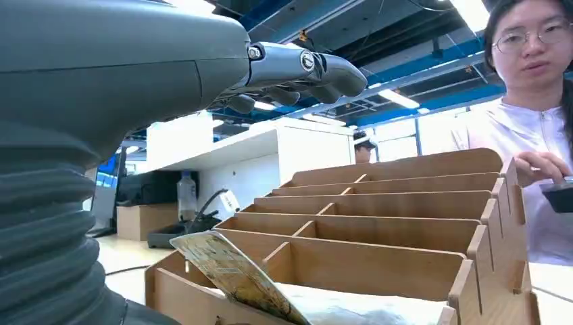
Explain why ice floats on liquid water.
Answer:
Ice floats because water expands as it freezes, making it less dense than the liquid.
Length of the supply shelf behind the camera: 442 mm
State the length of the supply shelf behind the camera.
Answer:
442 mm
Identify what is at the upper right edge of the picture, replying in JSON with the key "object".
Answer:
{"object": "person wearing glasses"}
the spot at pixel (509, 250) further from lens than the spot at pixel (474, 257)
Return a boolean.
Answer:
true
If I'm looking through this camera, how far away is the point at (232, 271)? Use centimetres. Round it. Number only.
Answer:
12
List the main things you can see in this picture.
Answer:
Robot hand, wooden organizer, person, bottle, ceiling lights
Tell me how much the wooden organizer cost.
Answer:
Can't tell from the photo
